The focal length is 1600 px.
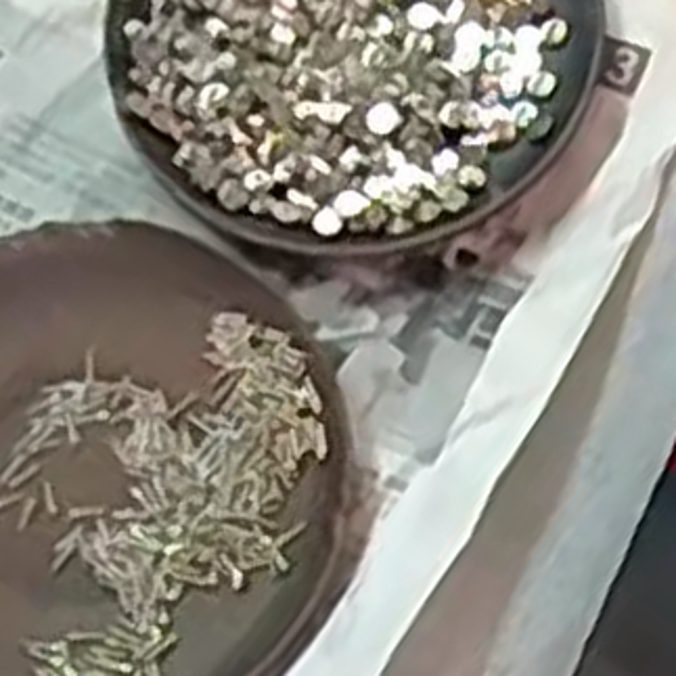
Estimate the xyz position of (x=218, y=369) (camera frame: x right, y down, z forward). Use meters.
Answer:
(-0.027, 0.007, 0.367)

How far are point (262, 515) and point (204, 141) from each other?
91 mm

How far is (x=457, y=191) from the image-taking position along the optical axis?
0.373 metres

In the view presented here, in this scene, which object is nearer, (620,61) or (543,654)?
(543,654)

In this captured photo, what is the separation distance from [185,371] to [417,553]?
0.069m

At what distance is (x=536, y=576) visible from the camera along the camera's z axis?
0.352m

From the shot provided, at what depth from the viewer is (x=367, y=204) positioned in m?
0.373

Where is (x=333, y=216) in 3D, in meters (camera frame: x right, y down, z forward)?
(-0.001, -0.028, 0.373)

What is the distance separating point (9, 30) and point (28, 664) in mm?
160

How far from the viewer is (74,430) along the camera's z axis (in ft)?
1.208

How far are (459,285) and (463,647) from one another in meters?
0.083

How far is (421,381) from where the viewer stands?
0.366 m

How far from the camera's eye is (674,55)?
0.378 m

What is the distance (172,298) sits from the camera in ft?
1.222

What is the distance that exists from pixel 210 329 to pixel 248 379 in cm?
1.6

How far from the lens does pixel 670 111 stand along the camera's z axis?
378 mm

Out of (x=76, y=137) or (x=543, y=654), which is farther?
(x=76, y=137)

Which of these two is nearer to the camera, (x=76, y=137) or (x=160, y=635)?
(x=160, y=635)

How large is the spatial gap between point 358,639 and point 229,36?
0.492ft

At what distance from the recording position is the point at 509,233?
0.379 metres

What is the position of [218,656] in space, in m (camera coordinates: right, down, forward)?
(-0.025, 0.067, 0.345)
